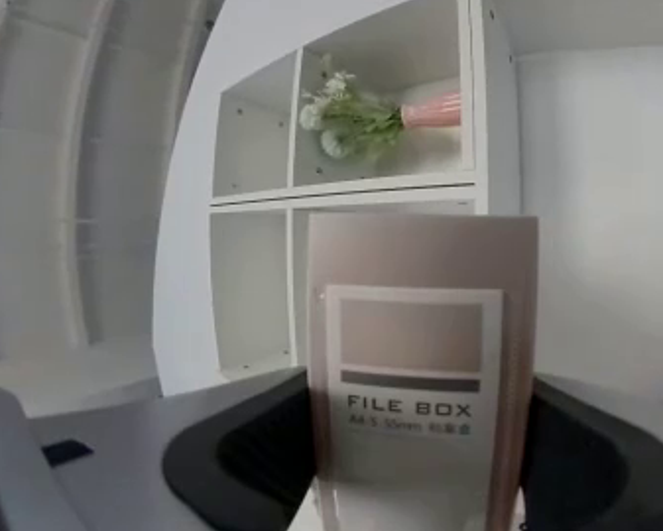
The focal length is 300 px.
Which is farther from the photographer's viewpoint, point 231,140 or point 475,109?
point 231,140

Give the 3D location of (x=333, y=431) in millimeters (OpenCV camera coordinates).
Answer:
(-1, 48, 83)

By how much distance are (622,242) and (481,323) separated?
20.26 inches

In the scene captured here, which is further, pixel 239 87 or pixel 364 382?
pixel 239 87

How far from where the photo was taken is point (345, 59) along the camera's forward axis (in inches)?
19.44

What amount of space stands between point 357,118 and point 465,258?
18.32 inches

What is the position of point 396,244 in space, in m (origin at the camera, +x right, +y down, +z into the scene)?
(0.017, -0.005, 0.076)

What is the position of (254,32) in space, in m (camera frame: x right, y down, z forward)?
(-0.371, -0.918, 1.037)

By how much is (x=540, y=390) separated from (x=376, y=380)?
0.148ft

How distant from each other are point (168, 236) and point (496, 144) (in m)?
1.914

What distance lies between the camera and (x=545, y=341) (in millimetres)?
452

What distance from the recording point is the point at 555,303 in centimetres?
43.3

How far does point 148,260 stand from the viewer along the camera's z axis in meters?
4.422

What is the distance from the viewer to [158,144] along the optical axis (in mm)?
4387

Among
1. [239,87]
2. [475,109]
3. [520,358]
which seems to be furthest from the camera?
[239,87]

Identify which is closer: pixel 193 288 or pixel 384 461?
pixel 384 461

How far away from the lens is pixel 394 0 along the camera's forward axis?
330 millimetres

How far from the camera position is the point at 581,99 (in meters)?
0.347

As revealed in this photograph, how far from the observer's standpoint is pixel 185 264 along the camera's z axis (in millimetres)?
1580

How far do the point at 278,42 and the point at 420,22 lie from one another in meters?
0.767

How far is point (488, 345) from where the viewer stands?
0.067 meters

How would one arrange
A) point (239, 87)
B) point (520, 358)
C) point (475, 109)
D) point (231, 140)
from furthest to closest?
point (231, 140) > point (239, 87) > point (475, 109) > point (520, 358)

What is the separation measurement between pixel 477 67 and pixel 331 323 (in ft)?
1.126
